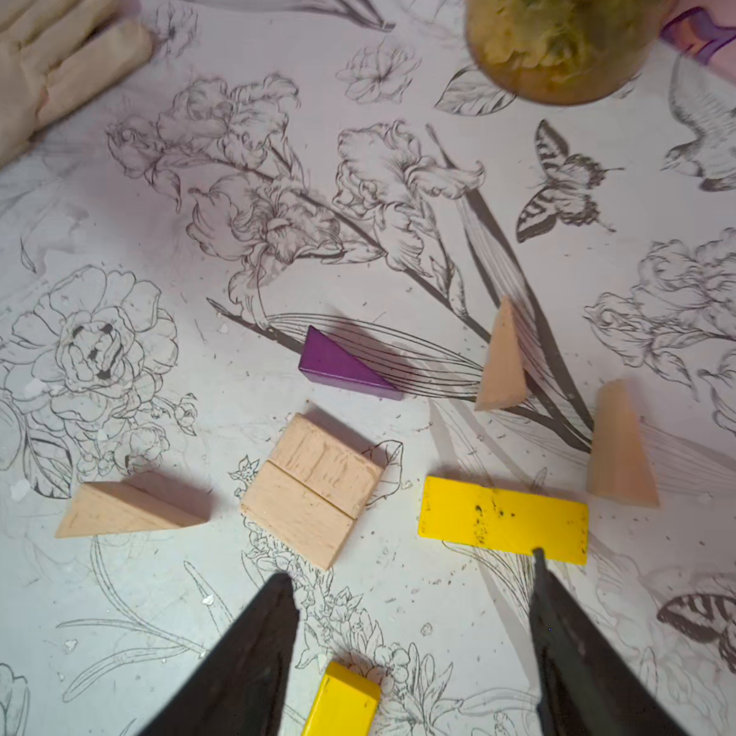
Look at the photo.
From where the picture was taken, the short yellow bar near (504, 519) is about 23 cm away.
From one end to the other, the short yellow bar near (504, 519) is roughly 9 cm.
